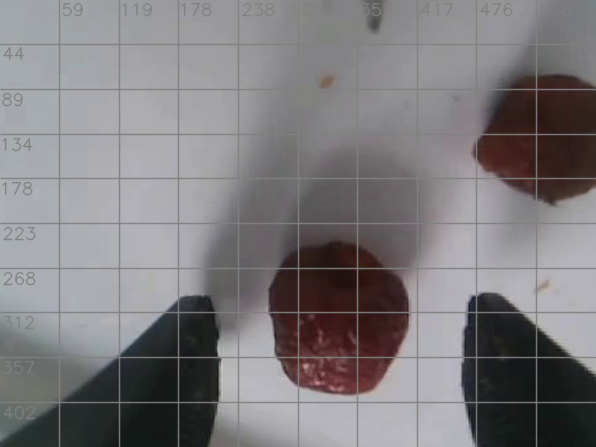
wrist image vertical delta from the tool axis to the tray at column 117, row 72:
up 5 cm
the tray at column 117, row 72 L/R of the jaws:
left
